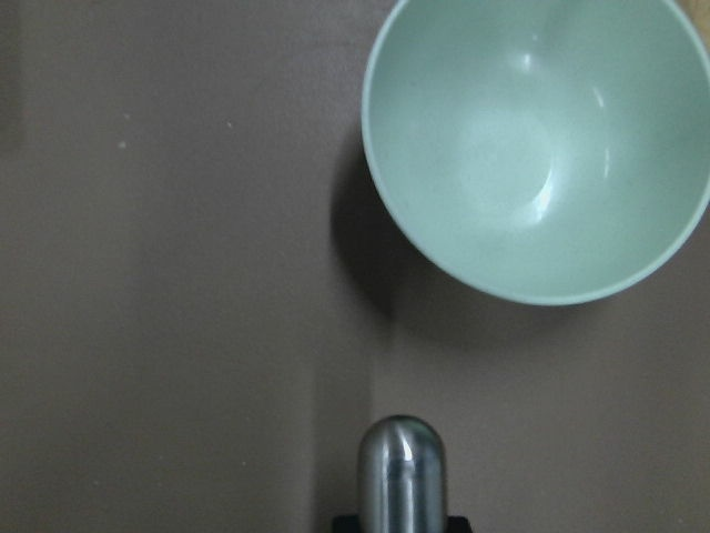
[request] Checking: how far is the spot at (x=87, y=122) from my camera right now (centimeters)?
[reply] It's roughly 22.3 centimeters from the lens.
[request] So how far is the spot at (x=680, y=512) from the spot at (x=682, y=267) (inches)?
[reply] roughly 4.6 inches
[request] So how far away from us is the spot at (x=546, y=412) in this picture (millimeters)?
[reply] About 236 millimeters from the camera.
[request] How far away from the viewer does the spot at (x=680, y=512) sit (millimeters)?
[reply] Estimated at 240 millimeters.
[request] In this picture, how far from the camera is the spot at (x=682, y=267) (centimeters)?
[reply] 24.5 centimeters from the camera.
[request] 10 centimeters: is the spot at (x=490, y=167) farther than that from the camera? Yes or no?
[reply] yes
